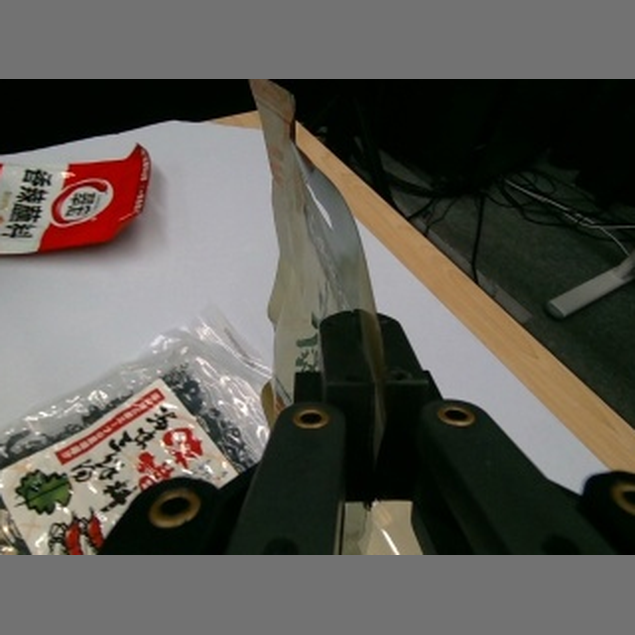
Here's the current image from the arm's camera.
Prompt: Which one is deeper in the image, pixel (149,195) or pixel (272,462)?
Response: pixel (149,195)

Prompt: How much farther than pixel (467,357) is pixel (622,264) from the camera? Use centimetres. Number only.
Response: 110.5

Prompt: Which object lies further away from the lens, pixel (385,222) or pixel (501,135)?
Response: pixel (501,135)

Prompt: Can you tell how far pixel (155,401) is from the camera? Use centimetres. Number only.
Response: 32.4

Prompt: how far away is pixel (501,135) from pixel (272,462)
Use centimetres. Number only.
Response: 174.8

